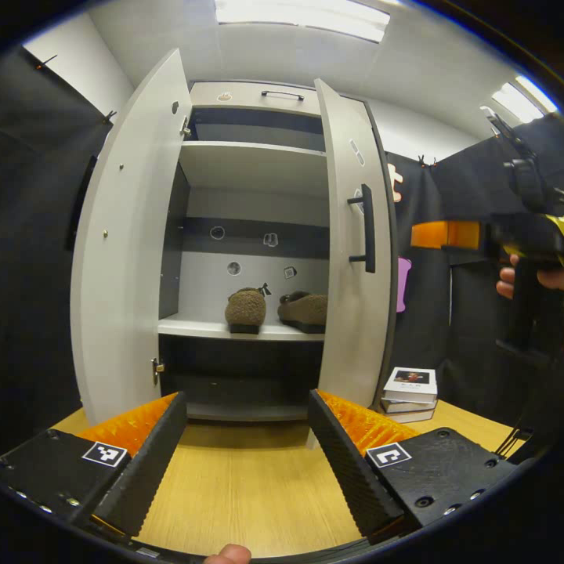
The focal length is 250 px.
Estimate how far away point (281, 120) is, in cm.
56.5
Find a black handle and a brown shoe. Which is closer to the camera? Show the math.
Black handle: pixel (368, 206), depth: about 35.3 cm
Brown shoe: pixel (246, 302), depth: about 44.0 cm
Compare the depths: 35.3 < 44.0
Answer: black handle
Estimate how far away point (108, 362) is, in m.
0.259
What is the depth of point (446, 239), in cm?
101.6
